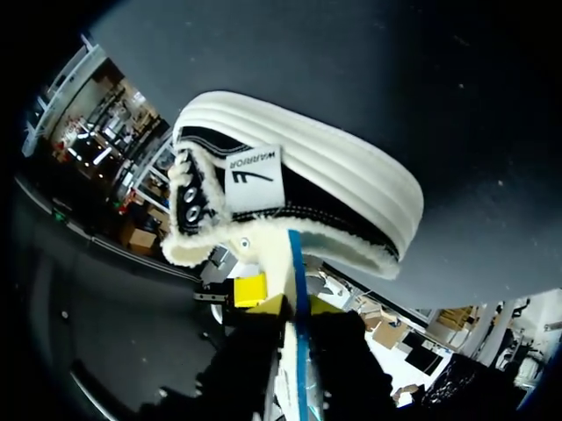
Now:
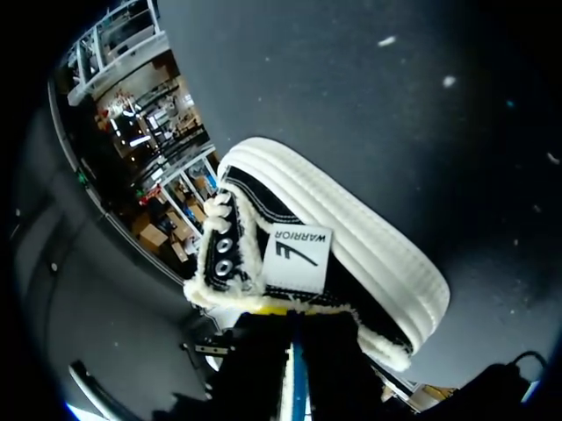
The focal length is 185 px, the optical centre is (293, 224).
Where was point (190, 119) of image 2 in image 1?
[144, 116]
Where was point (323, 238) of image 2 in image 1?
[273, 154]
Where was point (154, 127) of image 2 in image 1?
[112, 137]
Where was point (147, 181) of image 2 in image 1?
[120, 190]
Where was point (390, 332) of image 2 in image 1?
[364, 232]
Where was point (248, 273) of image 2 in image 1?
[215, 208]
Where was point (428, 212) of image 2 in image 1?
[365, 102]
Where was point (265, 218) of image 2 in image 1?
[220, 157]
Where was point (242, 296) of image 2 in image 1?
[213, 229]
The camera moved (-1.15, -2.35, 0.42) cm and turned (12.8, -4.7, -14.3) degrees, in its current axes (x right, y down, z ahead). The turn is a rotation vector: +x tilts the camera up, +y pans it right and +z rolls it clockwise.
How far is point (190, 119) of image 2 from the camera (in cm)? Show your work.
Match in image 1: (144, 116)
Lens distortion: too large to triangulate
Estimated depth ≈ 348.4 cm
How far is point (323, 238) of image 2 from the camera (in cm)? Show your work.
Match in image 1: (273, 154)
Lens distortion: small
Corrected for the turn = (273, 154) rotated by (-12.8, 4.7, 14.3) degrees = (301, 197)
Disparity in y = 197 - 238 = -41 px
Pixels from centre = 197 - 224 = -27 px
Depth = (focal length × move down - pixels from centre × move ahead) / disparity = (185 × (-2.35) - (-27) × 0.42) / (-41) = (-434.75 - (-11.34)) / (-41) = -423.41 / (-41) = 10.3 cm
